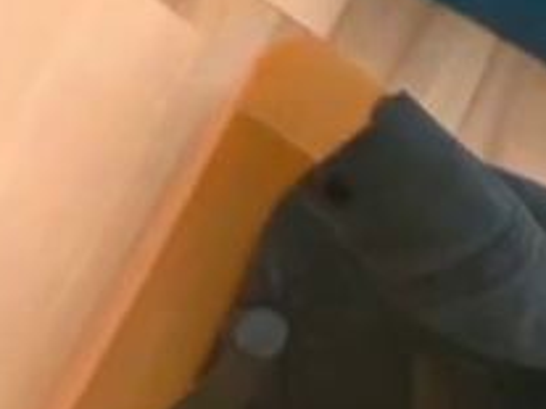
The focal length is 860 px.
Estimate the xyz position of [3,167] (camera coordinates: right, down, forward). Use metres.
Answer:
(-0.094, -0.013, 0.299)

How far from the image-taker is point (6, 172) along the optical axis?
29.9 centimetres

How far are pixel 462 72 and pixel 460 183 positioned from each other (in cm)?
15.6

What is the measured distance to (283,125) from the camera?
0.333m

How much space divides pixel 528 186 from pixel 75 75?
0.548 feet

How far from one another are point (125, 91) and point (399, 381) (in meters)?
0.149

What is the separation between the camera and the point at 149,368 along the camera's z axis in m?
0.313

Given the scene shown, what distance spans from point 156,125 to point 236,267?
0.062 m

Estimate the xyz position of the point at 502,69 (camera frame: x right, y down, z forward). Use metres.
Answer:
(0.104, -0.061, 0.391)

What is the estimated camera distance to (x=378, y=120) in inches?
9.49

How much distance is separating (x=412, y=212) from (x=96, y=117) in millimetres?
134

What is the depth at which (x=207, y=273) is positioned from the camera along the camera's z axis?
32.5 centimetres

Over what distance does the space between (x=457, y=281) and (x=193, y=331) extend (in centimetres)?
12.4

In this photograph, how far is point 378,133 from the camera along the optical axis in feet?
0.788

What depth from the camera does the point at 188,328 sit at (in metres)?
0.320

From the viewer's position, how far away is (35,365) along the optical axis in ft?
0.978

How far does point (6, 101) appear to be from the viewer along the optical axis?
301mm

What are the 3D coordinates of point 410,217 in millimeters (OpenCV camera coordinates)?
(38, 4, 236)
